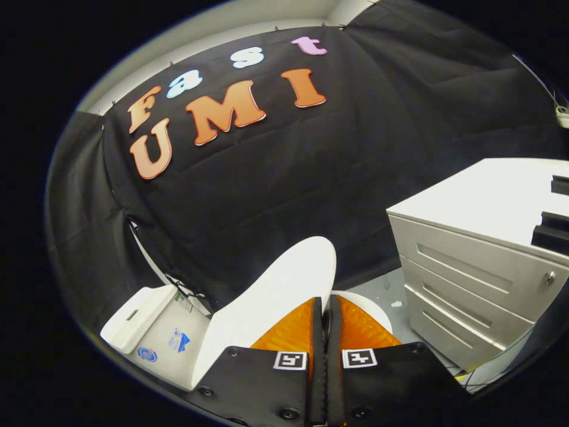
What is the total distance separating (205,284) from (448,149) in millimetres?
1721

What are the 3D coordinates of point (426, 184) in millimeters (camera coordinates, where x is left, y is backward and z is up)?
(-863, -930, 219)

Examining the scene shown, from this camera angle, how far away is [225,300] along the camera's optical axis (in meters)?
1.140

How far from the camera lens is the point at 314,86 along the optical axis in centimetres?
79.3

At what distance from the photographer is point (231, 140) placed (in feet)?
2.832

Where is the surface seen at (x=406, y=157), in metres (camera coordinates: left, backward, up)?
(-0.684, -0.889, 0.382)

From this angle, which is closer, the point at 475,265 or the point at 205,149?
the point at 475,265

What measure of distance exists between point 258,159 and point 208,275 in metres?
0.830

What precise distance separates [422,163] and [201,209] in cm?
129.1

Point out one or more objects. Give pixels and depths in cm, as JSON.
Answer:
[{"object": "pale grey metal drawer cabinet", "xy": [473, 279], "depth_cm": 15.3}]

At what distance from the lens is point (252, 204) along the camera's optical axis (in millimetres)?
953

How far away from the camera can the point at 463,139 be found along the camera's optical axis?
1.792 feet

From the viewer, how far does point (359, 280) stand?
106.5 cm

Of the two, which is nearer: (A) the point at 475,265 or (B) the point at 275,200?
(A) the point at 475,265

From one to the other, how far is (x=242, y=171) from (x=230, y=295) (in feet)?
2.884

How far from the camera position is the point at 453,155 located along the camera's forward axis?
65.3 cm

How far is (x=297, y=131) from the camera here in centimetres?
86.2

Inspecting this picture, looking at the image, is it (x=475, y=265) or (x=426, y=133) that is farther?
(x=426, y=133)
